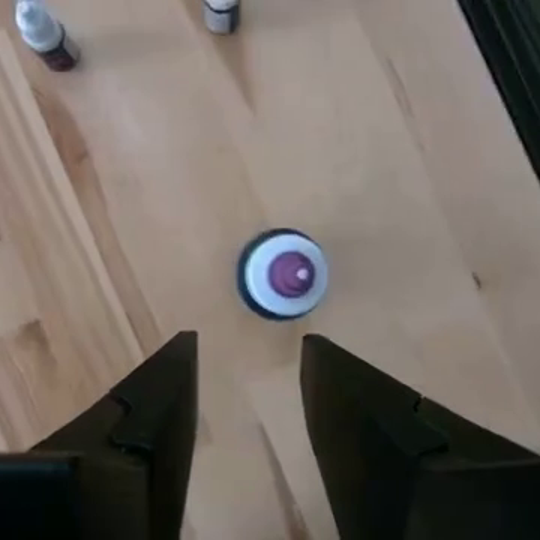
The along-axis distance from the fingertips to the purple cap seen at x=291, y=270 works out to 50 mm.
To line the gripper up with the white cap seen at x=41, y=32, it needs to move 90 mm left.
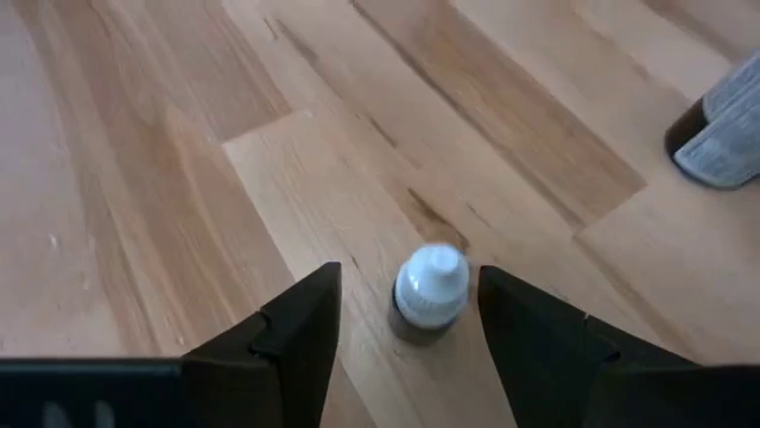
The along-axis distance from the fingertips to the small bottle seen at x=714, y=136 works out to 39 mm.
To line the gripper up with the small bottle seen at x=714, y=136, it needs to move 106 mm right.
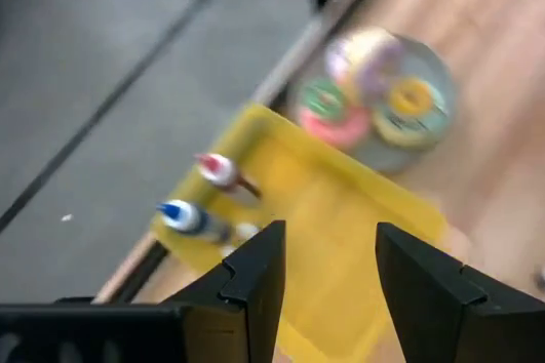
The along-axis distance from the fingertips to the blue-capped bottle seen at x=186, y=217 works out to 190 mm.
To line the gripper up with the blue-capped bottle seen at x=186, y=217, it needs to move 126 mm left.
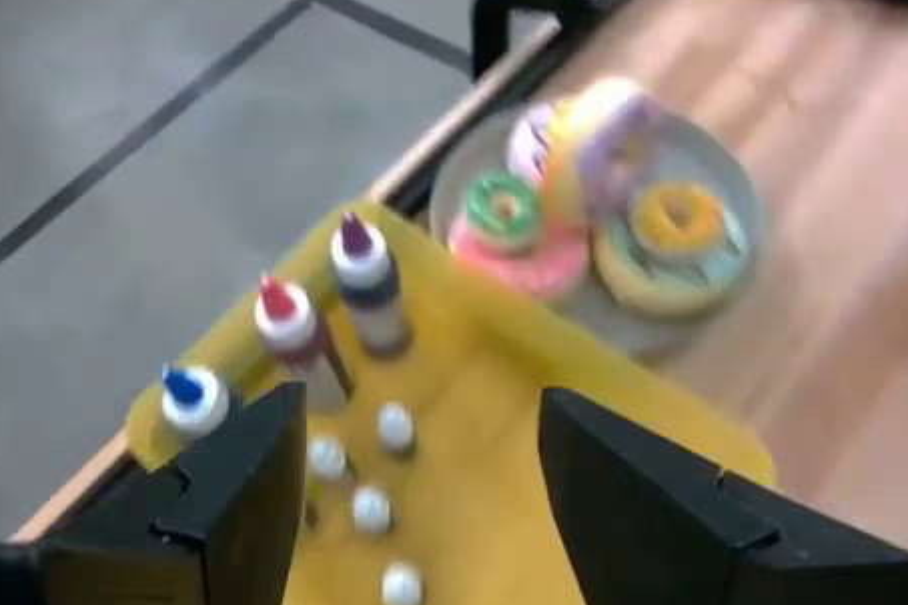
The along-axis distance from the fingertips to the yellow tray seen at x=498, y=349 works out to 253 mm.
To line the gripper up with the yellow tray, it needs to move 61 mm right.
